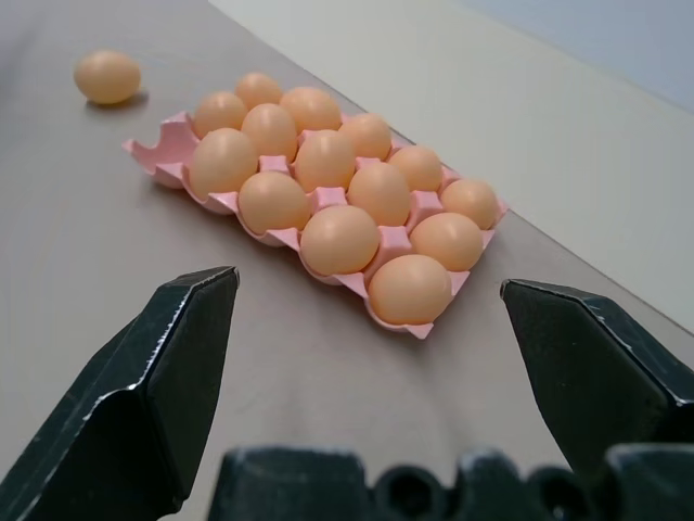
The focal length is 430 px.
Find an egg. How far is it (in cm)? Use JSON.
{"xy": [106, 75], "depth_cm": 32.9}
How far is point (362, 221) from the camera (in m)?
0.24
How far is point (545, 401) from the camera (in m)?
0.09
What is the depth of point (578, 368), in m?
0.07
